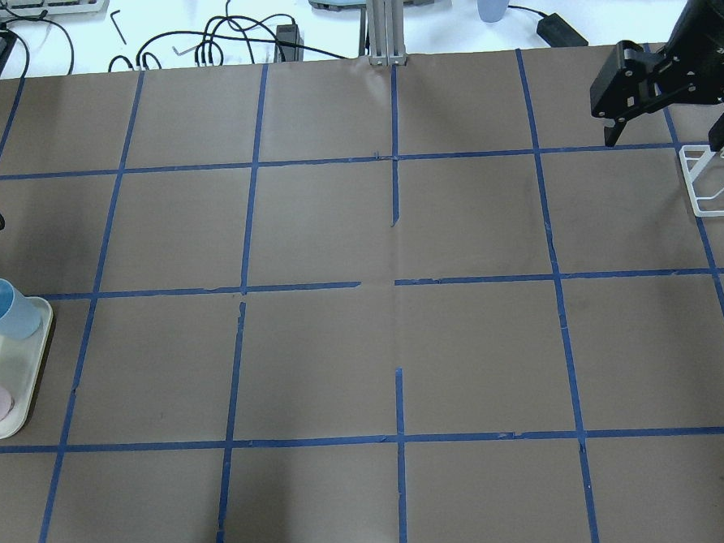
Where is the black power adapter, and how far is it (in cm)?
(552, 29), 116.8 cm
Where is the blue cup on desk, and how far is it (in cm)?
(489, 10), 118.4 cm
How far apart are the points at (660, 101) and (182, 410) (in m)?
0.71
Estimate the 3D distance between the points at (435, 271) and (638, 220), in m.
0.34
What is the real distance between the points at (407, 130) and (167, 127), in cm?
44.0
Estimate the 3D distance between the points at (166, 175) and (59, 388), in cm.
39.2
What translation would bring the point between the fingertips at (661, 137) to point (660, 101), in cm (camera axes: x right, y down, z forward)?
-3.5, -0.9, -6.8
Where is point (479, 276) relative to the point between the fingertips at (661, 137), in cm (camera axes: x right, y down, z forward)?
-10.3, 11.5, 36.7
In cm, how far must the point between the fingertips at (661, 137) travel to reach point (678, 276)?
42.1
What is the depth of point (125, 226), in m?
0.95
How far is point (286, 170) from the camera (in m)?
0.98
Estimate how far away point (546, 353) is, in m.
0.83
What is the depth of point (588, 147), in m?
0.97
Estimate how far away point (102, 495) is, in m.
0.77
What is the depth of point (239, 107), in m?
1.05
